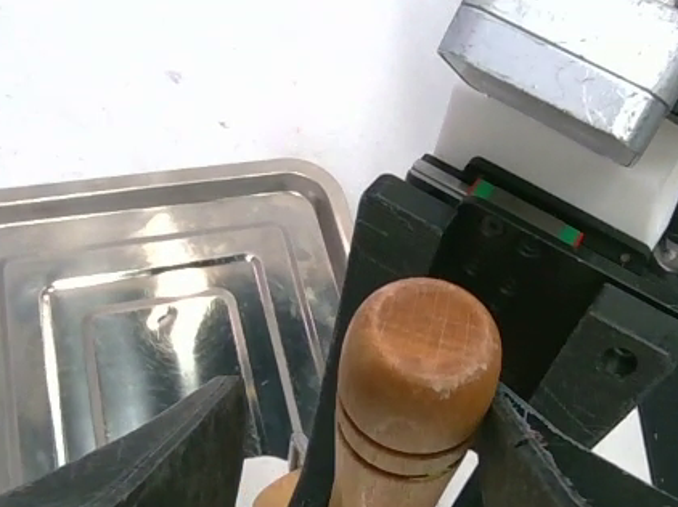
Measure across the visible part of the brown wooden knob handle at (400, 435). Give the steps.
Physical size ≈ 2.4 cm
Edges: (337, 425), (467, 447)
Apparent size = √((467 - 337)² + (447 - 425)²) = 132 px
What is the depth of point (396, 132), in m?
0.523
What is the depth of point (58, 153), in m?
0.458
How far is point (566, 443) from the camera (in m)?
0.106
